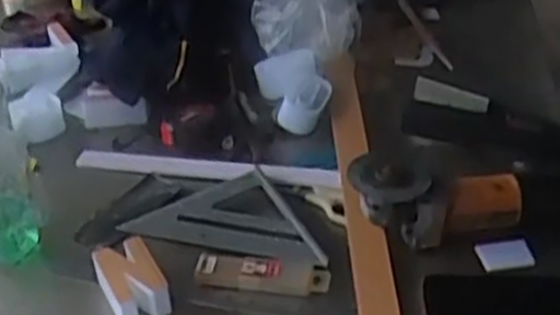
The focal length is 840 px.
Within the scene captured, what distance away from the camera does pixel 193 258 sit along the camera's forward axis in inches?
36.14

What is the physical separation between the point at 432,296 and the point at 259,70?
0.50 m

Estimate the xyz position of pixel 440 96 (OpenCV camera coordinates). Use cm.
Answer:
(20.6, -7.8, 107.9)

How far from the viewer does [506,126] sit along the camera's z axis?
1028mm

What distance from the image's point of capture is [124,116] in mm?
1169

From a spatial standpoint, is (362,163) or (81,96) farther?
(81,96)

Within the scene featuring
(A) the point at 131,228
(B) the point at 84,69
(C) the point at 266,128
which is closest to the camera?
(A) the point at 131,228

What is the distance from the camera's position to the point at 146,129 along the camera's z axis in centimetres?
115.9

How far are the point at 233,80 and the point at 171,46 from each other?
0.10 metres

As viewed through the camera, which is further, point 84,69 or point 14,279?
point 84,69

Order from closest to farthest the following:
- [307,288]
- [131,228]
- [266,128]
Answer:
[307,288] → [131,228] → [266,128]

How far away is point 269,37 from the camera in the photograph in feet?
4.03

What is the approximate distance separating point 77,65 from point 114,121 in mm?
197

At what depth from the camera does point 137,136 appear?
115.5 centimetres

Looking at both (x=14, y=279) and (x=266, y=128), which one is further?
(x=266, y=128)

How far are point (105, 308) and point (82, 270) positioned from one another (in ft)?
0.20

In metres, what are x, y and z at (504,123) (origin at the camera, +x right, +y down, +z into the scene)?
(0.276, -0.042, 1.031)

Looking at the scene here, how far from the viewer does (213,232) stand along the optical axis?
961 mm

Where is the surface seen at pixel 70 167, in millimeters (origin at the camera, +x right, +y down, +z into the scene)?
(-275, 14, 1110)

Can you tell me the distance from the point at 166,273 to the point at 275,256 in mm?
117

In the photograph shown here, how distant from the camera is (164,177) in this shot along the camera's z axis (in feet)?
3.47

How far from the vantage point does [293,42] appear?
122.9 centimetres

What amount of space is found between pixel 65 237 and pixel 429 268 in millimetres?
415
